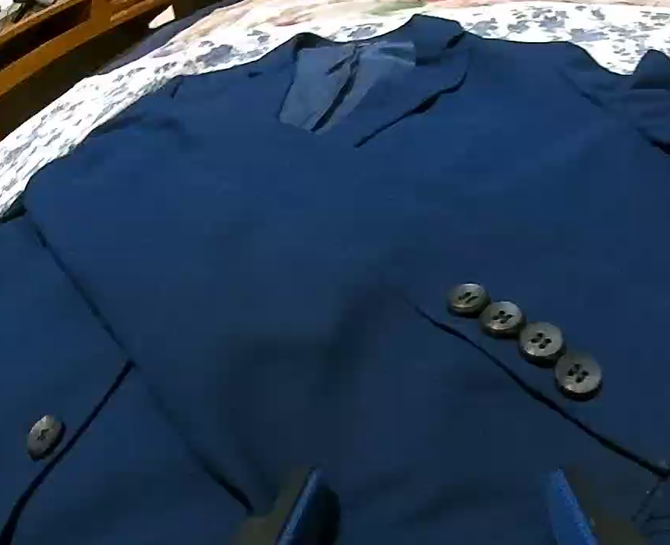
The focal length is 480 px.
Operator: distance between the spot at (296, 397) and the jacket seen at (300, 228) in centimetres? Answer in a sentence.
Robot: The distance is about 7.5 centimeters.
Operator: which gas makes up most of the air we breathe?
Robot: nitrogen
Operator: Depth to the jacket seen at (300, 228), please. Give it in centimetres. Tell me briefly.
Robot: About 19.7 centimeters from the camera.
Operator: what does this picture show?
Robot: a blue jacket with dark buttons laid out on a patterned cloth, seen from just above a gripper.
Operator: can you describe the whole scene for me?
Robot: a navy blue jacket is spread out on a white fabric surface with a floral pattern, with dark round buttons showing on it. some brown wooden furniture is in the top left corner, and the two tips of a gripper poke in at the bottom.
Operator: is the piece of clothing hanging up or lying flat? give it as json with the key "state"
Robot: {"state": "lying flat"}
